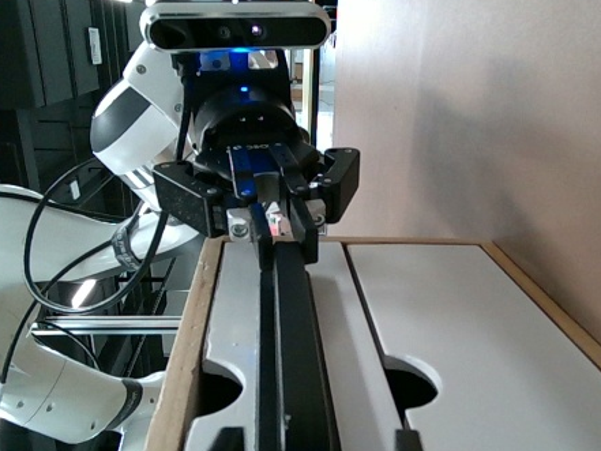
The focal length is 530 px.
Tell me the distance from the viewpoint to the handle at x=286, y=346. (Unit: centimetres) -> The handle at x=286, y=346 sits about 18.1 centimetres away.
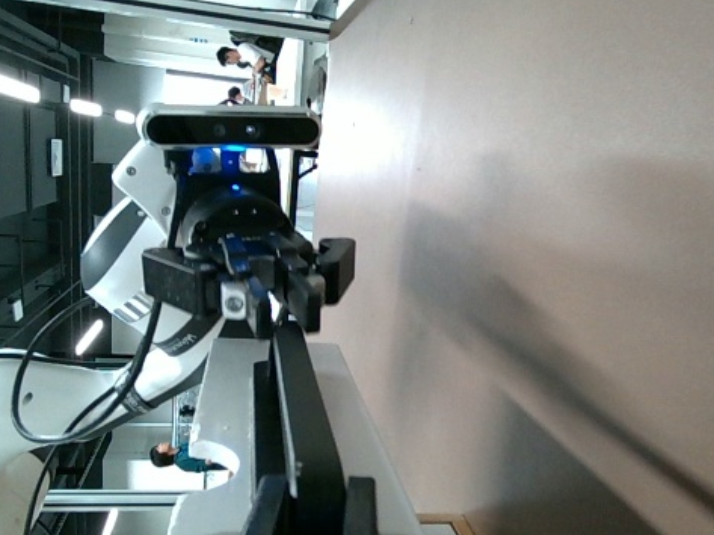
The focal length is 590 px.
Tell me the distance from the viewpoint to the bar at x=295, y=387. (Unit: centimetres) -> The bar at x=295, y=387 sits about 19.1 centimetres away.
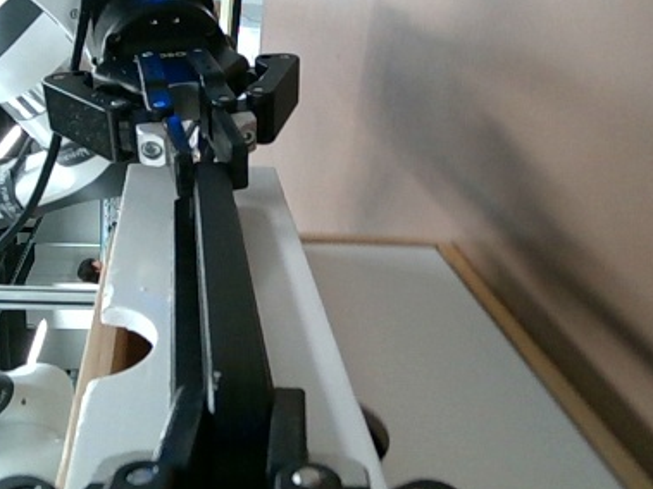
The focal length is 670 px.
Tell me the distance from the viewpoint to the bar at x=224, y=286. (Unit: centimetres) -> The bar at x=224, y=286 sits about 18.7 centimetres away.
